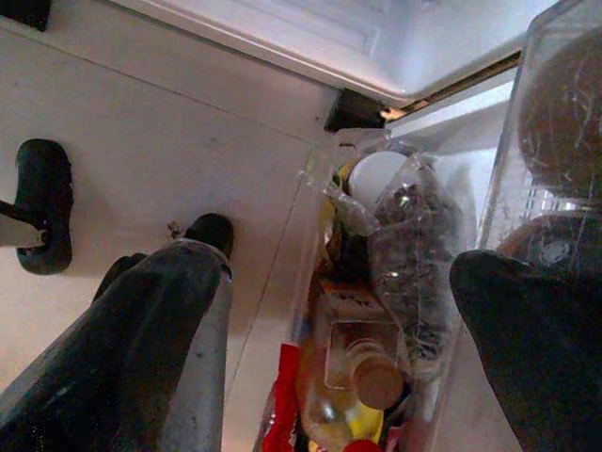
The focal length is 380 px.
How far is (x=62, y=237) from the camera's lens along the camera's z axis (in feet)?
1.898

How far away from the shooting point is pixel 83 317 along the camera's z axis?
0.062 metres

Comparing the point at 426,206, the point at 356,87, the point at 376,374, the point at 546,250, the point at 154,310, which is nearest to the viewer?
the point at 154,310

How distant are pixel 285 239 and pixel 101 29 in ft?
1.342

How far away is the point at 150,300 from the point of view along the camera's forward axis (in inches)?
2.60

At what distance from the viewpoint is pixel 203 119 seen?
0.575 meters

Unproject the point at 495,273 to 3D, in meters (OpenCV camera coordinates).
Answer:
(0.042, 0.011, 0.081)

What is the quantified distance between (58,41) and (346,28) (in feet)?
1.325

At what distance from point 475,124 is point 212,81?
390 mm

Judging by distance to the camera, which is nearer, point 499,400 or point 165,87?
point 499,400

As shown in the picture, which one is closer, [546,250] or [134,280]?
[134,280]

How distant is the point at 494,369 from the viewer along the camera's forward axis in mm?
79

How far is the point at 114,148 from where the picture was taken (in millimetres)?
570

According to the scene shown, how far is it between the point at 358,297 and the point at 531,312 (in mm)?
280

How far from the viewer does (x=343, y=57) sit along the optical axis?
0.493 metres

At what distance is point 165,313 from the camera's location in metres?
0.068

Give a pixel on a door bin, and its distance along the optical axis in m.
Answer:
(376, 311), 0.324 m

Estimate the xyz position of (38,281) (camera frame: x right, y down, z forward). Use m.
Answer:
(-0.408, 0.092, 0.589)
